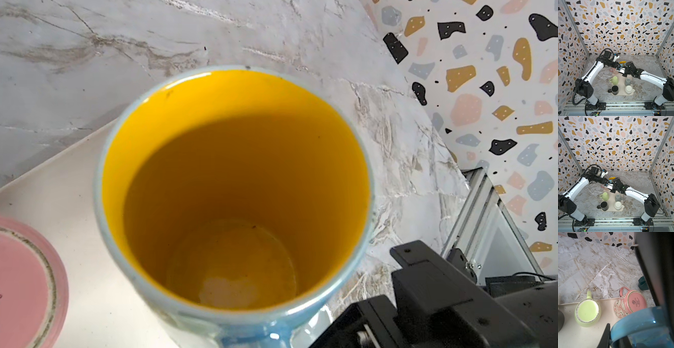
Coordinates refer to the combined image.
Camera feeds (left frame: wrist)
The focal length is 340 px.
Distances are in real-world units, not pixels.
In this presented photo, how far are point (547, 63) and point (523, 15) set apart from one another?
0.086 meters

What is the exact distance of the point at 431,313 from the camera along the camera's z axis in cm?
11.5

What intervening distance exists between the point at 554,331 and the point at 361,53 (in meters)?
0.534

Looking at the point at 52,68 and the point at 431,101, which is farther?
the point at 431,101

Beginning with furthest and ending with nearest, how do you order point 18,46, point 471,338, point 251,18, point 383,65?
1. point 383,65
2. point 251,18
3. point 18,46
4. point 471,338

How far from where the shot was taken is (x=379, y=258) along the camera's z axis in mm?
503

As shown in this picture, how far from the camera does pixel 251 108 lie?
0.128 meters

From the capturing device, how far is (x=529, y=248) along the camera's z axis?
796 millimetres

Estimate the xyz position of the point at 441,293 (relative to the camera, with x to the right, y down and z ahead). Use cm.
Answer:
(5.5, 3.9, 12.2)

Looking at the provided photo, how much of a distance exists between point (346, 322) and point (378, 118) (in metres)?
0.475

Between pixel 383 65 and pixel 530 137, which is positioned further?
pixel 530 137

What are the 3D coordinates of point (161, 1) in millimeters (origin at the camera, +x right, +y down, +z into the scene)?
(-138, -186, 397)

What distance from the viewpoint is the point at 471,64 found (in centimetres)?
67.8

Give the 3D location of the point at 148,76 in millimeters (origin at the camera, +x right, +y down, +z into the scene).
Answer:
(-142, -97, 362)

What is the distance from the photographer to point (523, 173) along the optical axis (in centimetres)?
72.6

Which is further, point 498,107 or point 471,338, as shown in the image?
point 498,107

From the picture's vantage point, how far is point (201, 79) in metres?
0.117

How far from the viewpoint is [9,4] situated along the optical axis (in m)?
0.297

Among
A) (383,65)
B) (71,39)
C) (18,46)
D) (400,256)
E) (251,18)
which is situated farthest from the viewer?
(383,65)

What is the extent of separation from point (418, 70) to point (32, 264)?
0.730 meters

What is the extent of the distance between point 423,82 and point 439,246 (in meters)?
0.313

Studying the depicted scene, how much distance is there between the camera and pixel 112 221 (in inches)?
3.44

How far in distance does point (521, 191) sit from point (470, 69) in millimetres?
260
